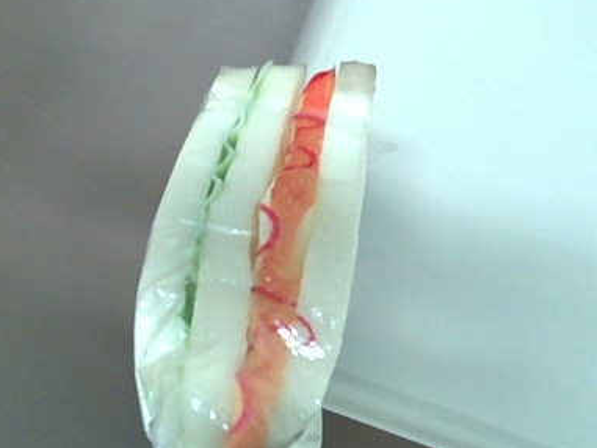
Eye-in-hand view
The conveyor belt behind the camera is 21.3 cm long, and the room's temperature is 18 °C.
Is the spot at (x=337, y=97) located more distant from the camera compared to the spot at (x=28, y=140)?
No
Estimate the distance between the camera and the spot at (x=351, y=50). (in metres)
Estimated at 0.276 m.
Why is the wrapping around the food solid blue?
It isn't blue; it's clear.
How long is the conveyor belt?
21.3 cm
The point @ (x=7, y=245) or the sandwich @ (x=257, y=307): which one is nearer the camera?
The sandwich is nearer.
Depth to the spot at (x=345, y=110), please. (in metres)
0.150 m, roughly.
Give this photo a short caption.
A layered sandwich in clear wrap is seen in front of a plain, pale surface.
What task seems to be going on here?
A wrapped sandwich seems to be being picked up or put down near a pale surface.
